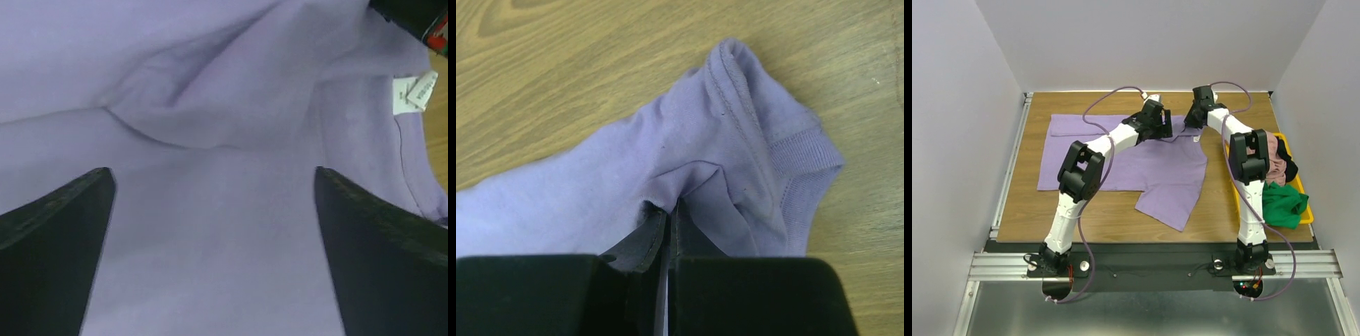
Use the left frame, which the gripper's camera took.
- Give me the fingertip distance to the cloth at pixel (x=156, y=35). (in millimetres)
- Around 100 mm to the cloth at pixel (x=156, y=35).
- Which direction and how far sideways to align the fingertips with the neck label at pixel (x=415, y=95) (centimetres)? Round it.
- Close to 13 cm to the right.
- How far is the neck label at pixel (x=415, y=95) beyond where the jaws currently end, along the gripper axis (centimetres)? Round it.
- Approx. 11 cm.
